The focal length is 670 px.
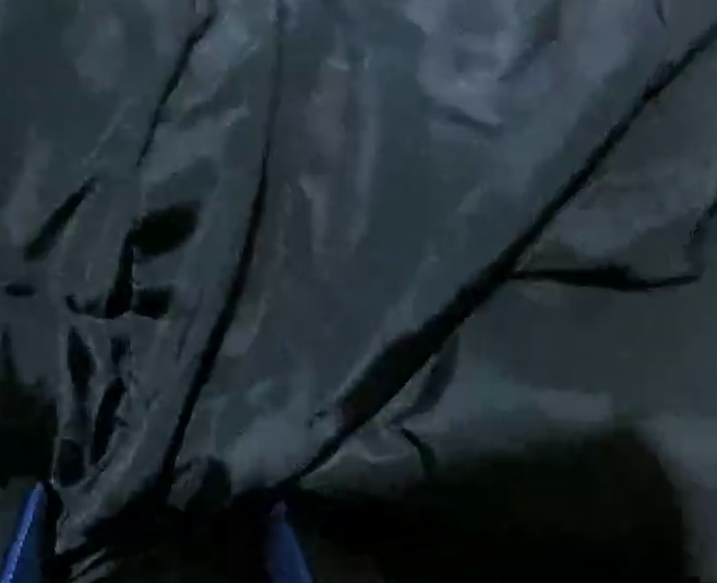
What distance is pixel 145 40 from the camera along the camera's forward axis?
0.107 meters

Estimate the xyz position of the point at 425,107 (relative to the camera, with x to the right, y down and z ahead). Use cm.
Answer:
(1.1, -2.8, 10.2)

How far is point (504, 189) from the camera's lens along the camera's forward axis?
0.097 metres

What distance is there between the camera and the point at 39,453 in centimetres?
10.6

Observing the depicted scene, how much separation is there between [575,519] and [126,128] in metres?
0.095

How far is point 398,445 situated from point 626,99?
6.4cm

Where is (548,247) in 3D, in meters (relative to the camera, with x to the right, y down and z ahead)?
(0.029, -0.007, 0.099)

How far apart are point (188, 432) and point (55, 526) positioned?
0.027 m

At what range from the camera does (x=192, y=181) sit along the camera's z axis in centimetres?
10.2

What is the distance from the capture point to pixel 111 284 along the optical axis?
10.2 cm

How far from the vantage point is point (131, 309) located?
0.105m

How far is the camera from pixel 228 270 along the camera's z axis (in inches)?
3.95

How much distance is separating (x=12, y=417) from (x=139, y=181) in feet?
0.154

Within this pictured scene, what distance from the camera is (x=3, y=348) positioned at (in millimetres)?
102

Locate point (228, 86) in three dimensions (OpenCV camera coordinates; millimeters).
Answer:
(-20, -33, 105)

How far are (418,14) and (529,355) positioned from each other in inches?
2.20

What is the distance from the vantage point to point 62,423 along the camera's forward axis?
103mm

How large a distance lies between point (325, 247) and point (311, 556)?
45 mm
